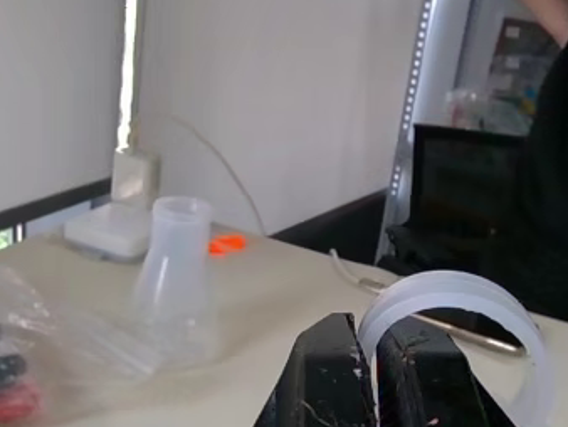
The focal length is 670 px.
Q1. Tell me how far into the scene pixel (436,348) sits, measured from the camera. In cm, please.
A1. That's 7.9 cm.

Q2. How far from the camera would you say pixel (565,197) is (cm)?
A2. About 86.5 cm.

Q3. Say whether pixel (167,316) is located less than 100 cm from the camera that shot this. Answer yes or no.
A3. Yes.

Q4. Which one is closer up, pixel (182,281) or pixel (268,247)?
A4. Pixel (182,281) sits closer.

